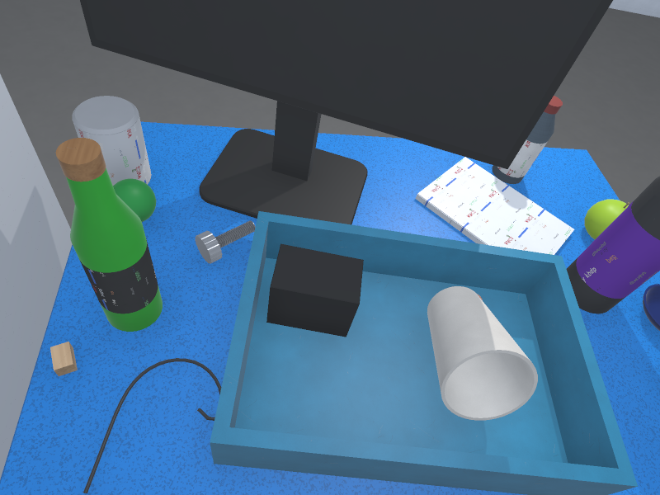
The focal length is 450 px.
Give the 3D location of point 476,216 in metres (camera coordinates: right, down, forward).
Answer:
(0.220, -0.047, 0.679)

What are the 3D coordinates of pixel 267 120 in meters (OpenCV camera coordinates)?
(-0.238, -0.483, 1.724)

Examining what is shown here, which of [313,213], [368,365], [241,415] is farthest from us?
[313,213]

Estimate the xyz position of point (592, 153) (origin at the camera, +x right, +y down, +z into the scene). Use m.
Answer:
(1.126, -0.405, 1.936)

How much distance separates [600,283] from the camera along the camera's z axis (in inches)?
22.65

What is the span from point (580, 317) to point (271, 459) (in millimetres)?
370

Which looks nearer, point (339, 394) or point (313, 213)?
point (339, 394)

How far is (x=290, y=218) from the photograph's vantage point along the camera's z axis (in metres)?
0.53

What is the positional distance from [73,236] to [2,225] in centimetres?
36.2

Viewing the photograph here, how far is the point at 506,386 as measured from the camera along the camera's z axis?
423 millimetres

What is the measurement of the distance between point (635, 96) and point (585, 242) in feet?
7.01

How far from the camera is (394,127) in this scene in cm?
55.1

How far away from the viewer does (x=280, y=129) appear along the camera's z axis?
0.61 m

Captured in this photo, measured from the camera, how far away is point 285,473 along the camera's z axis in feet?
1.43

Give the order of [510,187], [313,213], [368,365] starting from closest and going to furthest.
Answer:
[368,365]
[313,213]
[510,187]

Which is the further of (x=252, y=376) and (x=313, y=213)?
(x=313, y=213)

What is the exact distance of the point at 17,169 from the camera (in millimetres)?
688

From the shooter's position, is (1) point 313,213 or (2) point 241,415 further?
(1) point 313,213

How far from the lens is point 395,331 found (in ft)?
1.79

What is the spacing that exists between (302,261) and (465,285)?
24.2 cm

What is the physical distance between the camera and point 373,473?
42.3 centimetres

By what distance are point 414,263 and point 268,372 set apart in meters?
0.23

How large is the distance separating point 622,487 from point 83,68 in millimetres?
2017
